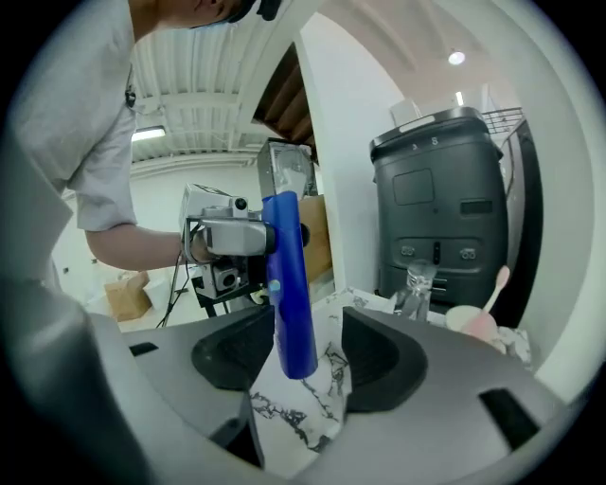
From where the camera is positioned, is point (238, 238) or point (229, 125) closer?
point (238, 238)

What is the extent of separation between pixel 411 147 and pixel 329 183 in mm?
409

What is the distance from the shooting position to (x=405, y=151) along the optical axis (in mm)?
441

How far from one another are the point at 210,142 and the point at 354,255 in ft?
10.319

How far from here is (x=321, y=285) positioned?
1.091m

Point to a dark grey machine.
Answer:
[444,208]

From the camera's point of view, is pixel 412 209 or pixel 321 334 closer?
pixel 321 334

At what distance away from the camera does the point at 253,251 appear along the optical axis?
0.372 feet

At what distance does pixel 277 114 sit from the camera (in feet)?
5.459

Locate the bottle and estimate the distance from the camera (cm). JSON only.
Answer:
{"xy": [292, 285], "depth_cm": 10.2}

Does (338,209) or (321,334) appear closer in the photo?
(321,334)

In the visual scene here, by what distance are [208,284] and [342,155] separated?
80.3 cm

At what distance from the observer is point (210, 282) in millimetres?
156

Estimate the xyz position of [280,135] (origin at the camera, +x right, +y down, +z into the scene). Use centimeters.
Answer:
(-42.5, -156.4, 192.3)

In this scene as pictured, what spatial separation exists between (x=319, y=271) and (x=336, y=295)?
0.453 metres

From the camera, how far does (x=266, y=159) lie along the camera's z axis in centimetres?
146.6

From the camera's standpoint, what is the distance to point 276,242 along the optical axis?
0.108 m

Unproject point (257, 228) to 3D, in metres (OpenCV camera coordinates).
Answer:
(-0.041, -0.007, 0.111)

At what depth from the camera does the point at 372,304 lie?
323mm
